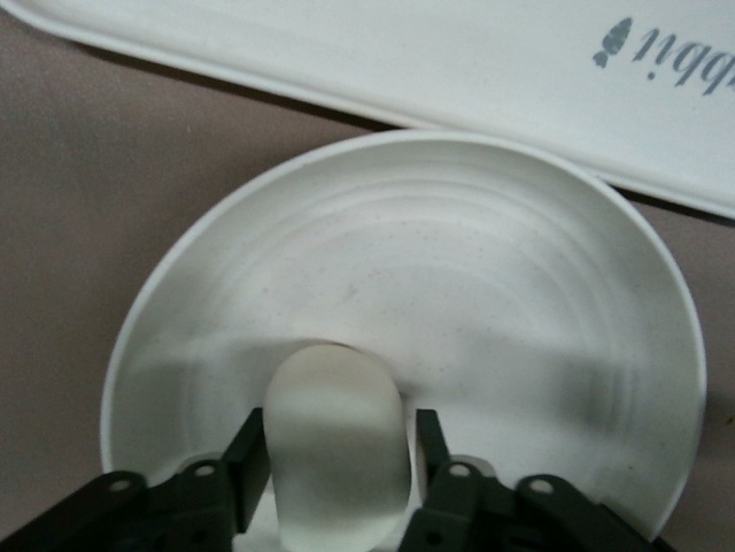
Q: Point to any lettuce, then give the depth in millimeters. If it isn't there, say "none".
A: none
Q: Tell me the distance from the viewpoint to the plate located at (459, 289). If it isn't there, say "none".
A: 154 mm
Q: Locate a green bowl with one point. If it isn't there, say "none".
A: none
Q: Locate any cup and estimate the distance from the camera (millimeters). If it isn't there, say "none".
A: none
